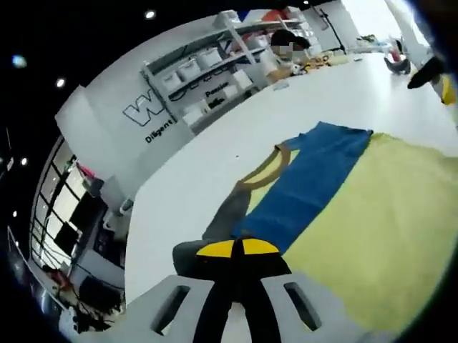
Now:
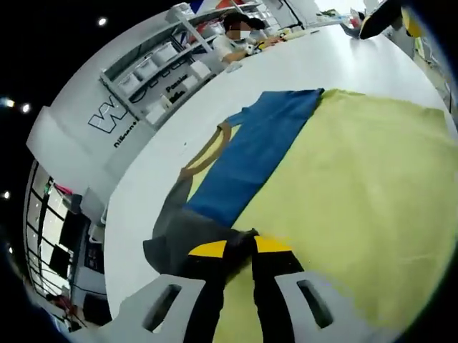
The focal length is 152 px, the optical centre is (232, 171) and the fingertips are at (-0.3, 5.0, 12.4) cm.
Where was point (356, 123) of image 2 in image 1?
[395, 166]
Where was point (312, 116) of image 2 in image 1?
[362, 155]
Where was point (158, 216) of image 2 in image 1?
[209, 224]
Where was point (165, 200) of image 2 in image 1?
[218, 210]
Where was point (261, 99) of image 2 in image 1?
[317, 129]
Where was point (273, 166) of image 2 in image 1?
[332, 194]
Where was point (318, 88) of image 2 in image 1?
[368, 129]
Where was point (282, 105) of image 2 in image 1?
[337, 139]
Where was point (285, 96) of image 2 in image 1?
[340, 130]
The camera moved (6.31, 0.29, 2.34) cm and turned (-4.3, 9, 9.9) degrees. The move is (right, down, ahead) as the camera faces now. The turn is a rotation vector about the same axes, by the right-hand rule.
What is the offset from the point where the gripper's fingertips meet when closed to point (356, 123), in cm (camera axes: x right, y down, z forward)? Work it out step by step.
In image 1: (395, 166)
Lens distortion: too large to triangulate
Depth by eye ~ 13.4 cm
Right of the camera ~ 15.3 cm
Down from the camera ~ -5.8 cm
From the fingertips = (right, down, depth) - fingertips = (15.3, -5.8, 13.4) - (-0.3, 5.0, 12.4) = (15.6, -10.8, 1.0) cm
Between the fingers? no
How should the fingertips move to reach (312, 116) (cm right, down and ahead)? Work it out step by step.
In image 1: (362, 155)
Lens distortion: too large to triangulate
Depth by eye ~ 18.4 cm
Right of the camera ~ 11.4 cm
Down from the camera ~ -7.7 cm
From the fingertips = (right, down, depth) - fingertips = (11.4, -7.7, 18.4) - (-0.3, 5.0, 12.4) = (11.7, -12.7, 6.0) cm
Between the fingers? no
